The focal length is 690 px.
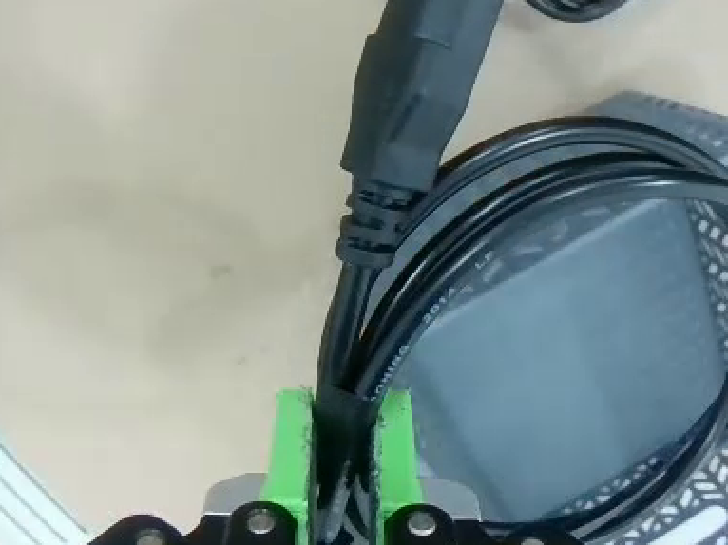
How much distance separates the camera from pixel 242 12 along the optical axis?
0.32 m

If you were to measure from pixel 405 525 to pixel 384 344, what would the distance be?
0.04 m

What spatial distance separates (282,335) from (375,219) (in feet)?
0.89

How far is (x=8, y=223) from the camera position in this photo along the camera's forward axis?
1.117 feet

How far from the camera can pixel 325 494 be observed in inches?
5.84

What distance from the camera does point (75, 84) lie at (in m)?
0.32

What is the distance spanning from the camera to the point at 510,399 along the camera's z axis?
0.44 m

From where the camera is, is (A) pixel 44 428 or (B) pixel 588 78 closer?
(B) pixel 588 78

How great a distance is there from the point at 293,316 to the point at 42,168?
0.16 m

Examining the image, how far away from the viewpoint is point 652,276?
41.9 centimetres

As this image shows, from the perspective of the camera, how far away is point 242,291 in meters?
0.38

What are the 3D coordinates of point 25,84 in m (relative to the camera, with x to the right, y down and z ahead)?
(-0.171, -0.093, 0.312)

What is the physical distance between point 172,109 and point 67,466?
9.55 inches

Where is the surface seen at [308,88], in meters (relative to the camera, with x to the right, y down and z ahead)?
(-0.028, -0.092, 0.339)

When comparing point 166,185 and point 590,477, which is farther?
point 590,477

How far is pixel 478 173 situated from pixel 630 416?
393 mm

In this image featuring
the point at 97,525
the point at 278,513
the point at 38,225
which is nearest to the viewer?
the point at 278,513

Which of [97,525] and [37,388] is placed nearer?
[37,388]

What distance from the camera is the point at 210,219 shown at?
359mm

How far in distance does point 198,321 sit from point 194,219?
2.42 inches

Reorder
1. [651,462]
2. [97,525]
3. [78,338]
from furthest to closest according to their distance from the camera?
[651,462]
[97,525]
[78,338]

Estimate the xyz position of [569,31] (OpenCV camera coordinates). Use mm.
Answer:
(109, -130, 346)

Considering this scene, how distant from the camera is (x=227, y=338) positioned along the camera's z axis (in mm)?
391
